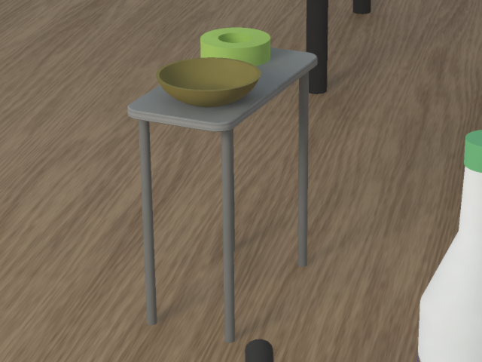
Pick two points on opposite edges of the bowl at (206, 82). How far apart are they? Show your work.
True size ~ 8.2 cm
Edge pixels: (158, 82), (257, 82)
Apparent size = 257 - 158 = 99 px
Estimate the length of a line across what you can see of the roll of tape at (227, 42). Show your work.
True size ~ 6.5 cm
Edge pixels: (200, 39), (269, 49)
Apparent size = sqrt((269 - 200)**2 + (49 - 39)**2) = 70 px
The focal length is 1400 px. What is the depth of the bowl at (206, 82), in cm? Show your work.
Depth = focal length * true size / apparent size = 1400 * 8.2 / 99 = 116.0 cm
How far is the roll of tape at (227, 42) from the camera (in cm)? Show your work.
Depth = focal length * true size / apparent size = 1400 * 6.5 / 70 = 130.0 cm
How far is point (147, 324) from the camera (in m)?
1.262
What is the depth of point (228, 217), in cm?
118.3
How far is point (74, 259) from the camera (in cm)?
138.8
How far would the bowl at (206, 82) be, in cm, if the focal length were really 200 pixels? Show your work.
Depth = focal length * true size / apparent size = 200 * 8.2 / 99 = 16.6 cm
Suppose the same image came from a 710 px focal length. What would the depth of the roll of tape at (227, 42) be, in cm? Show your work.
Depth = focal length * true size / apparent size = 710 * 6.5 / 70 = 65.9 cm
